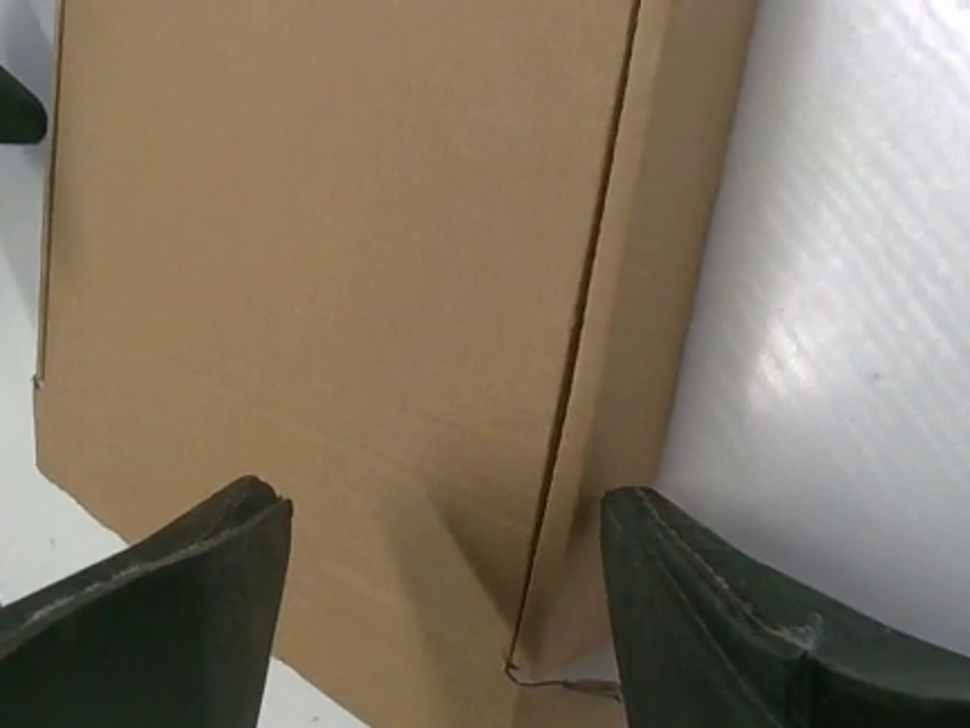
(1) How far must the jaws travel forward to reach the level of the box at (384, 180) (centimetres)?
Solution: 5.7 cm
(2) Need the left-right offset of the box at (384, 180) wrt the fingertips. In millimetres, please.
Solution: Left: 12 mm
